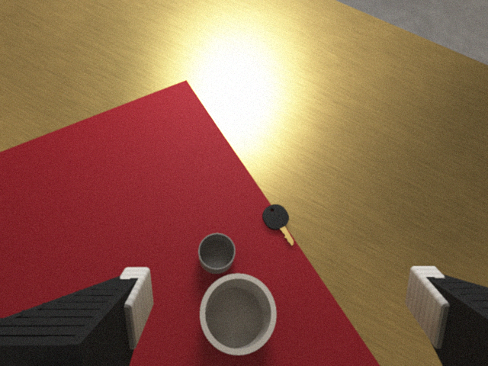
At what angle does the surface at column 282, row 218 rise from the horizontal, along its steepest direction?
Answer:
approximately 0 degrees
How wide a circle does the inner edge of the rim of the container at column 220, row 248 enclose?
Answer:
approximately 3 cm
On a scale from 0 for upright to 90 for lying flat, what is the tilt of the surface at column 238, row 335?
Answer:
approximately 90 degrees
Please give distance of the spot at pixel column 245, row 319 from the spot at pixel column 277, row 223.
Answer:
approximately 10 cm
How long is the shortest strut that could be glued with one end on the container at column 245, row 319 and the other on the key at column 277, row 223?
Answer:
approximately 6 cm
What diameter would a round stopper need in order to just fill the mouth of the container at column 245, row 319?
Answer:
approximately 5 cm
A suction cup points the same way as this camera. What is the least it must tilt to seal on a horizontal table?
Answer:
approximately 26 degrees
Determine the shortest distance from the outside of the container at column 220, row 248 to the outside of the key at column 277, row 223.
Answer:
approximately 4 cm
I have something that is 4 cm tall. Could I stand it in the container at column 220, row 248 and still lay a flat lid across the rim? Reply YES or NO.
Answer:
NO
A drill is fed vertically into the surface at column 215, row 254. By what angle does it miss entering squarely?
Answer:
approximately 0 degrees
